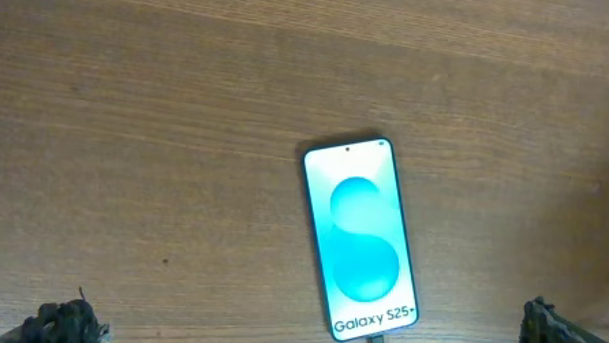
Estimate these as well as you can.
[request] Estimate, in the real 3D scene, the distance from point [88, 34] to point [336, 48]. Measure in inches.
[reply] ~7.6 inches
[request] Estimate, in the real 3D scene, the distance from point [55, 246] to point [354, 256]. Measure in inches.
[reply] ~9.0 inches
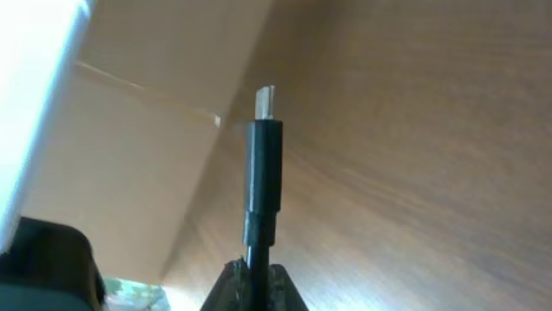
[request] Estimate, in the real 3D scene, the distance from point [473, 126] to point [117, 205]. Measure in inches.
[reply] ~28.5 inches
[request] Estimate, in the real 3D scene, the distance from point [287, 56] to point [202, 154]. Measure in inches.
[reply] ~12.2 inches
